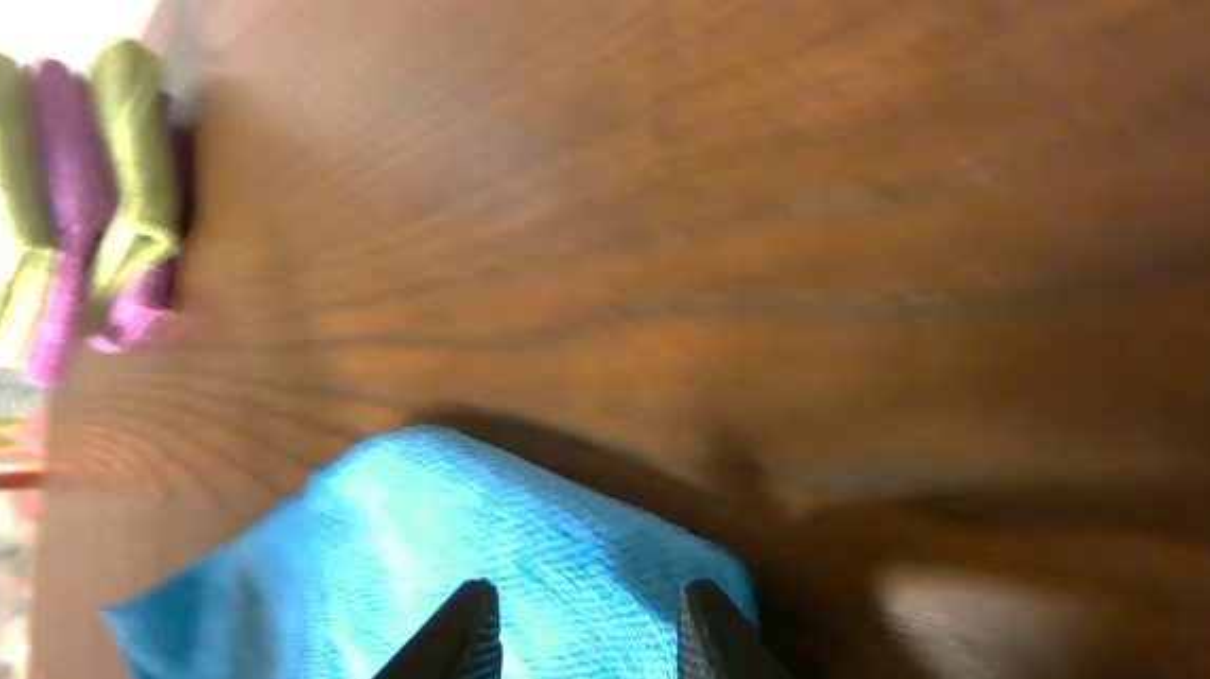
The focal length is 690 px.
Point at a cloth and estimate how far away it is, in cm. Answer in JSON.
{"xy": [141, 236], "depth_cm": 35.1}
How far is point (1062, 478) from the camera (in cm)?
7.7
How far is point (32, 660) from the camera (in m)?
0.724
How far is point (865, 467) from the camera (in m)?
0.093
